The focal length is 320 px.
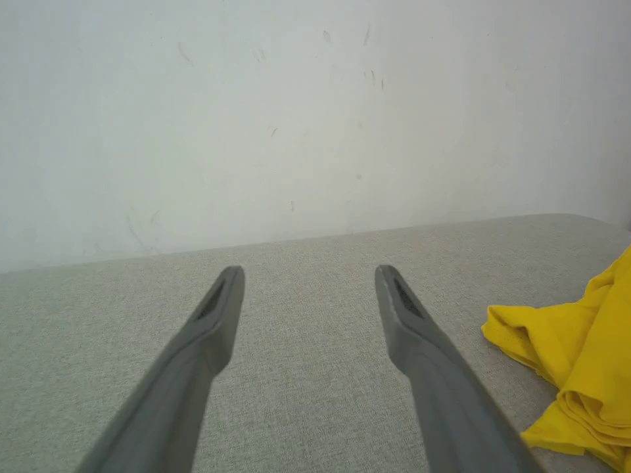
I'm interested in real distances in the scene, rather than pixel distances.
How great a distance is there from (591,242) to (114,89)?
696mm

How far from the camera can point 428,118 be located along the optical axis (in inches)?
22.57

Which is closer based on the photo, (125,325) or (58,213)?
(125,325)

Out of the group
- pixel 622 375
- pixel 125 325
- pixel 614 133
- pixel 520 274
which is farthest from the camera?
pixel 614 133

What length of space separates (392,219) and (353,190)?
11.1 centimetres

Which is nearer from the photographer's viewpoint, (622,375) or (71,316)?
(622,375)

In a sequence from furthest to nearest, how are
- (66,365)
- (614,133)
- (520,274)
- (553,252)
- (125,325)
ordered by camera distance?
(614,133), (553,252), (520,274), (125,325), (66,365)

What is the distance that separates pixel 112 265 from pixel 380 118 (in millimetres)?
453

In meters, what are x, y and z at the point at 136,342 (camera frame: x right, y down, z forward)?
(-0.142, 0.084, 0.260)

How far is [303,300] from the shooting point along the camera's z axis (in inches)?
12.09

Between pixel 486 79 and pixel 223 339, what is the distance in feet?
2.179

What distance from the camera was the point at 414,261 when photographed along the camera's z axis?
376mm

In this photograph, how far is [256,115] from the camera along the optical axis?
49.4 cm

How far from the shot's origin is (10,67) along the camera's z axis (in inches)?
15.36

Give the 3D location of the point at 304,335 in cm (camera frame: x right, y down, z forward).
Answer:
(-0.9, 7.9, 26.3)

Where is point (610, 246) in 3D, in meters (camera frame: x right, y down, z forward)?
(0.410, 0.015, 0.433)

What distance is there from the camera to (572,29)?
568 mm

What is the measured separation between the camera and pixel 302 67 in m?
0.481

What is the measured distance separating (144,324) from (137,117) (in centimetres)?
31.7

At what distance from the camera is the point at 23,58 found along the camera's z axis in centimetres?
39.0

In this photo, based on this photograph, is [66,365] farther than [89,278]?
No

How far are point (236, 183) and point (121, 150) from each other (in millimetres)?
169

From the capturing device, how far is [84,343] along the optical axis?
0.857ft
